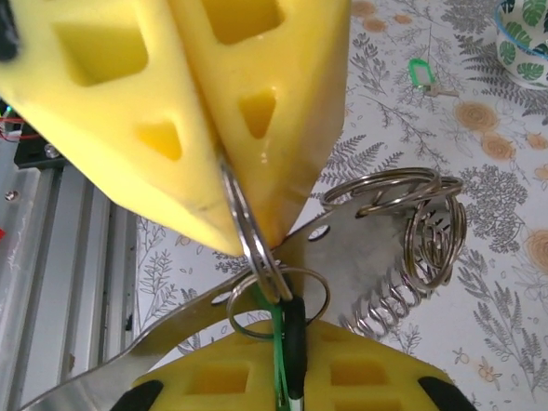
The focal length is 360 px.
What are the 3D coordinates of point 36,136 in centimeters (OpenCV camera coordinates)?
(-21.6, -6.3, 33.3)

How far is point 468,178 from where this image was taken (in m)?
0.304

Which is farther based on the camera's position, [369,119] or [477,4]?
[477,4]

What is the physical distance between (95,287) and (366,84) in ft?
1.024

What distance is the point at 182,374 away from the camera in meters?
0.067

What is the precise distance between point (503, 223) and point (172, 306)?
0.259 meters

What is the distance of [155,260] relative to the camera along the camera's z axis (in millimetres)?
275

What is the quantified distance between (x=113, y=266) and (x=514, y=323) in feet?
0.942

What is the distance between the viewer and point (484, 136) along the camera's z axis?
32.9 cm

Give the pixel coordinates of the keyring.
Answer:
[264, 273]

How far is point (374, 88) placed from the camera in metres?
0.370

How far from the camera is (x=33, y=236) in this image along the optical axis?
28.9 centimetres

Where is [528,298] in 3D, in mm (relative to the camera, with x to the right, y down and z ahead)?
(178, 65, 246)

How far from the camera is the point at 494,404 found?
0.213 m

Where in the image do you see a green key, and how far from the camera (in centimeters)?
[280, 345], 6.9 centimeters

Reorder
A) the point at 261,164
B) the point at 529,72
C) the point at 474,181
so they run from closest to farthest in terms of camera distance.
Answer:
the point at 261,164, the point at 474,181, the point at 529,72

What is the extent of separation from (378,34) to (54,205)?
1.262 ft

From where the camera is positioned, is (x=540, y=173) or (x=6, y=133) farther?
(x=6, y=133)

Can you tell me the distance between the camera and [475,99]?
356 mm
